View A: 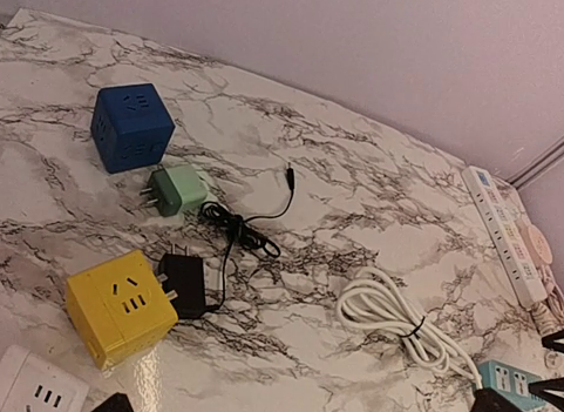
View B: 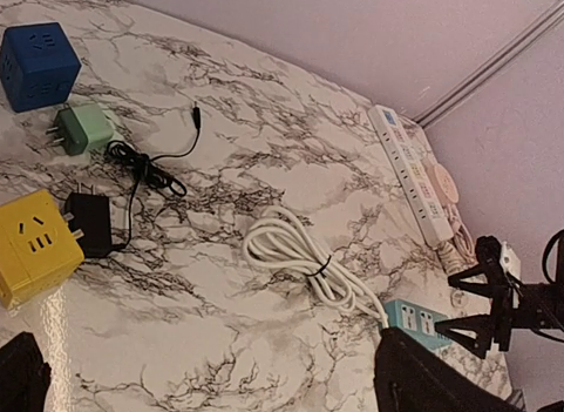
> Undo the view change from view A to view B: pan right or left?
Left.
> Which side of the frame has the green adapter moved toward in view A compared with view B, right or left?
Right.
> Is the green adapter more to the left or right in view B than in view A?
Left.
